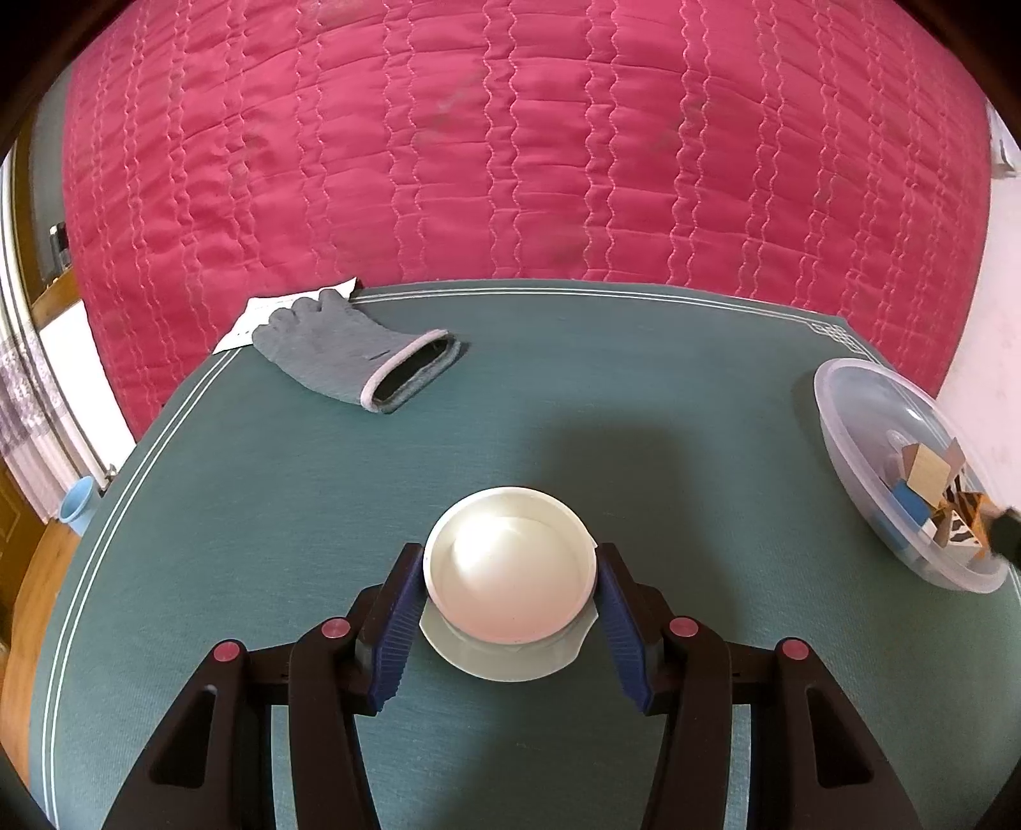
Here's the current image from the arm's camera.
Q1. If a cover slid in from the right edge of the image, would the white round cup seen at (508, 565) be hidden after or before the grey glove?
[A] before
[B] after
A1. A

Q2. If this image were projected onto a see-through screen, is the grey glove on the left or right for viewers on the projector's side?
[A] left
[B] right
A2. A

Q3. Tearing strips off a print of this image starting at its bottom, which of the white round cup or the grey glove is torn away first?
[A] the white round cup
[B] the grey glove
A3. A

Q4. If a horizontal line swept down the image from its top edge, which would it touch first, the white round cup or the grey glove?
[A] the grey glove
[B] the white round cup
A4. A

